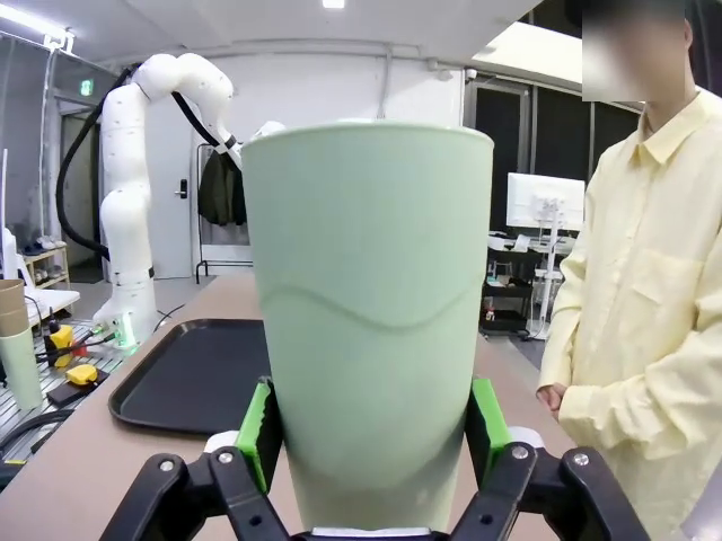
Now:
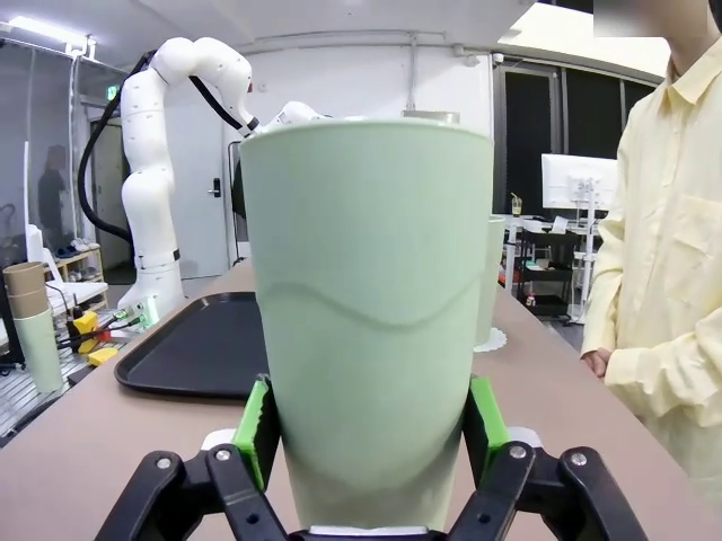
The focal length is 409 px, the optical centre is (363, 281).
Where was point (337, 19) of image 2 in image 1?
[315, 27]
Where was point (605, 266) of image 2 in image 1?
[565, 303]
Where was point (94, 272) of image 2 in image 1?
[59, 270]
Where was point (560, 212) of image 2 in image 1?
[523, 230]
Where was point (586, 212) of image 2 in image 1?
[548, 231]
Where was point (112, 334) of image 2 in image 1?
[88, 349]
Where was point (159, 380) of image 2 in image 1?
[151, 414]
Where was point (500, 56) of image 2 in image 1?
[473, 72]
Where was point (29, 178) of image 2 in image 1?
[0, 172]
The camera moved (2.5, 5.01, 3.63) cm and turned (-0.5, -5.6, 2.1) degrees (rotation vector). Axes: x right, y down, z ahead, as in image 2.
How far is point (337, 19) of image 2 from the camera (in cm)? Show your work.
In image 1: (315, 27)
Lens distortion: too large to triangulate
Estimated depth ≈ 315.4 cm
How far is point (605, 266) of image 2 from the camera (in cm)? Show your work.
In image 1: (565, 303)
Lens distortion: too large to triangulate
Estimated depth ≈ 65.8 cm
